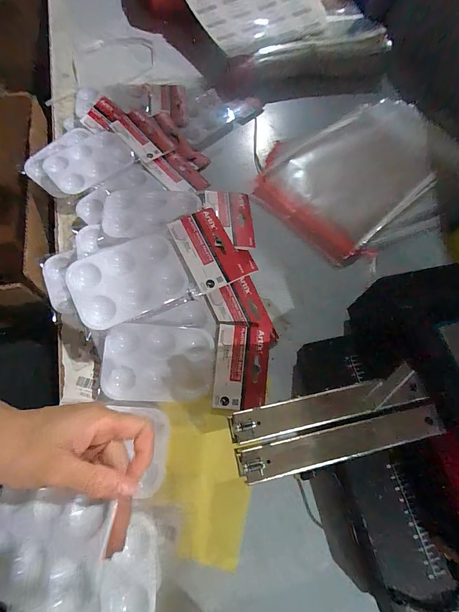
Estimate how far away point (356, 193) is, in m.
0.51
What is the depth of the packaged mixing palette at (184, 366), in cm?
35.3
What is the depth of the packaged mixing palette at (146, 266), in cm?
35.7
